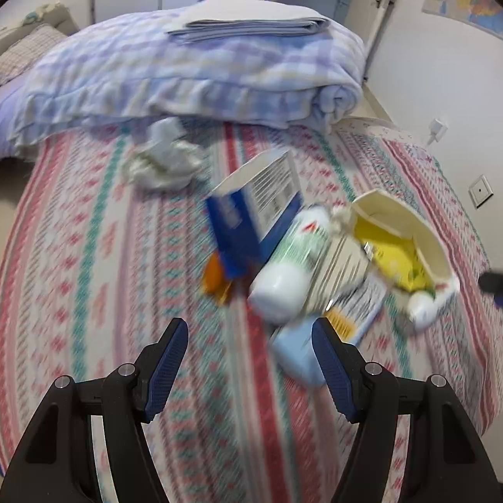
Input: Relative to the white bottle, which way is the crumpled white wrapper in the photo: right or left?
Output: left
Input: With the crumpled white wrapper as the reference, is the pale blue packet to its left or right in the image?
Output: right
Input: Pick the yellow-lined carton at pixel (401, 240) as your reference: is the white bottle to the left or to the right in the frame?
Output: left
